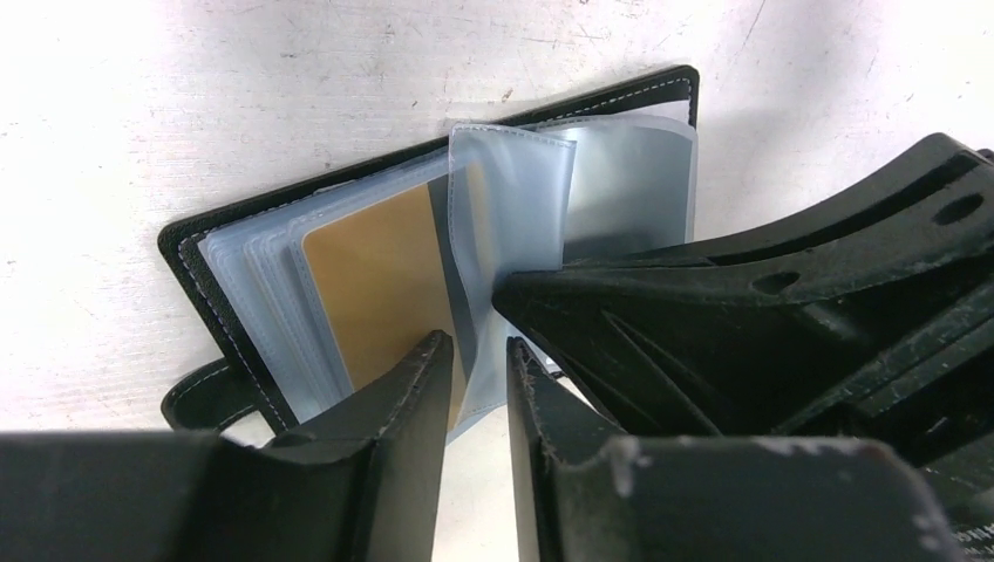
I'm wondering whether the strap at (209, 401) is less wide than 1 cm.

no

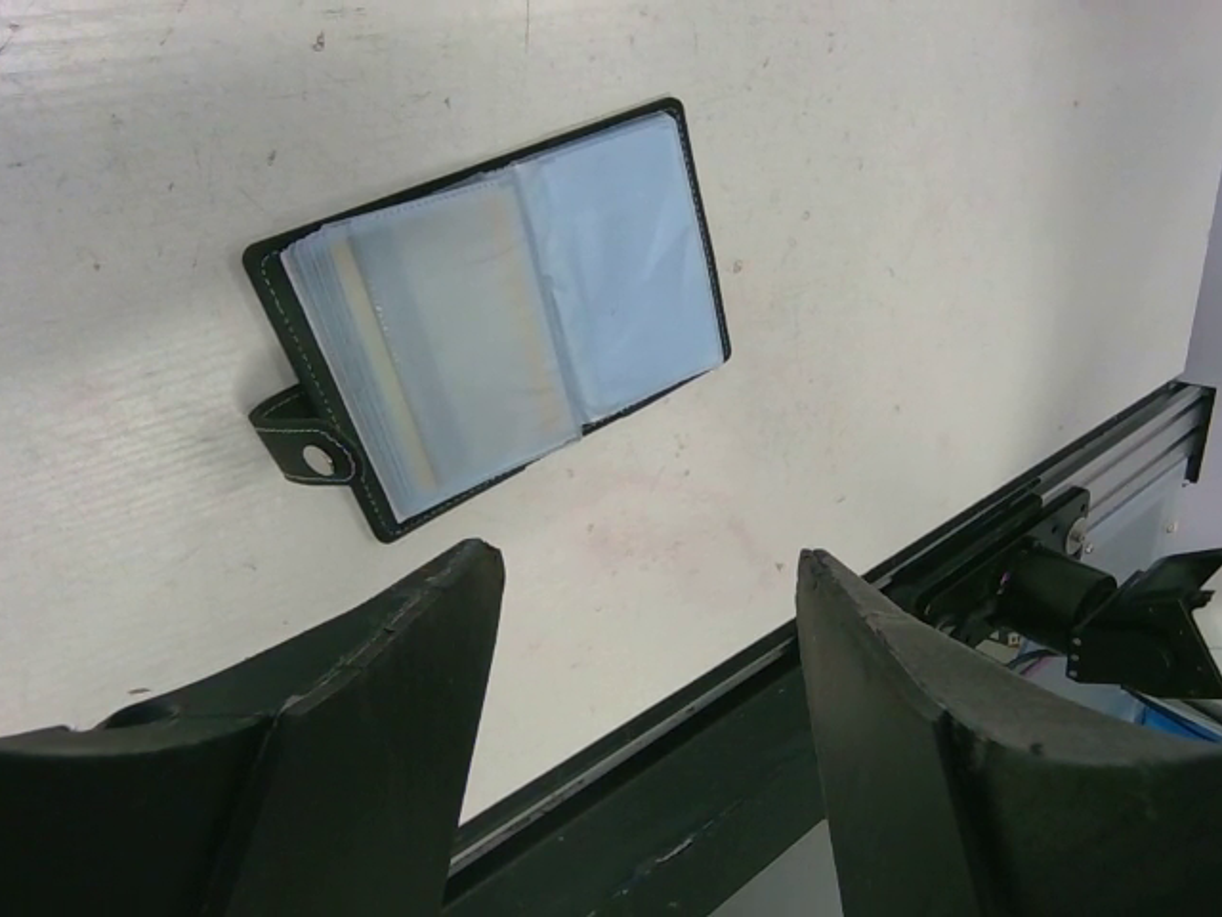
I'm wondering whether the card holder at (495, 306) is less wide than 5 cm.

no

